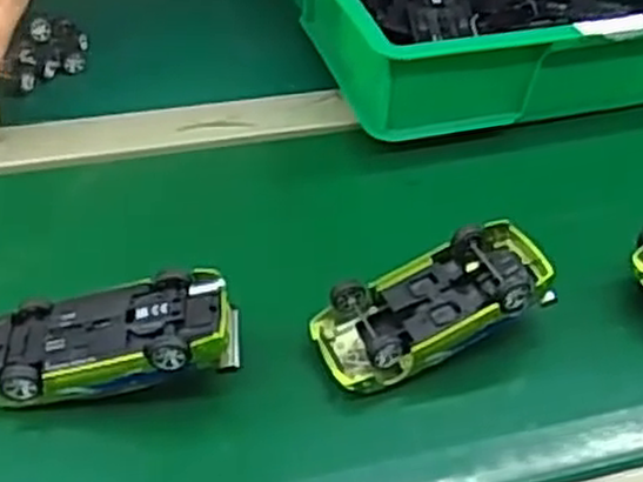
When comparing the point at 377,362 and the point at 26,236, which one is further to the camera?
the point at 26,236

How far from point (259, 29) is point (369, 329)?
57.4 cm

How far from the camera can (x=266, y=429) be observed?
504 millimetres

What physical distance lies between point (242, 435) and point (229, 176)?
0.830 feet

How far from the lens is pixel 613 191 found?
603 mm

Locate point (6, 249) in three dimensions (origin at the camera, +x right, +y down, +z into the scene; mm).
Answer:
(-237, 6, 690)

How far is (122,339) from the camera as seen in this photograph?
1.515 feet

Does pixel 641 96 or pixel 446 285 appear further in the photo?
pixel 641 96

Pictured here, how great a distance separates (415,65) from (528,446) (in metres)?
0.253

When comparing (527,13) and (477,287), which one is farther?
(527,13)

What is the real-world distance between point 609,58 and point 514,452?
1.002 feet

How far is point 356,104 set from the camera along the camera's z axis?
65.5 centimetres

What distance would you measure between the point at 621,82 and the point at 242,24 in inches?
17.98

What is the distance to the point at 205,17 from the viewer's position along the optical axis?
979 millimetres

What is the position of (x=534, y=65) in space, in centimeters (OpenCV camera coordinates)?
(14.8, -12.2, 63.0)

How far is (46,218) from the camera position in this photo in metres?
0.701

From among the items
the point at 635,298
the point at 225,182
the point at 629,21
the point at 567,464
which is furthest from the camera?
the point at 225,182

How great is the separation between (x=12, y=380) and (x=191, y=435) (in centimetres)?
10.2

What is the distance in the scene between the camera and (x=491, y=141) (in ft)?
2.200

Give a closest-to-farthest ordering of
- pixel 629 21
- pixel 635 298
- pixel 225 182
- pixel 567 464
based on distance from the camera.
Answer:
pixel 567 464
pixel 635 298
pixel 629 21
pixel 225 182

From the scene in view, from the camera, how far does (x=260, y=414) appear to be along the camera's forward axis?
503 millimetres

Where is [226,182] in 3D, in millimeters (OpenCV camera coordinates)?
(-73, -45, 706)

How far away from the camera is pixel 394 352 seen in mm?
489
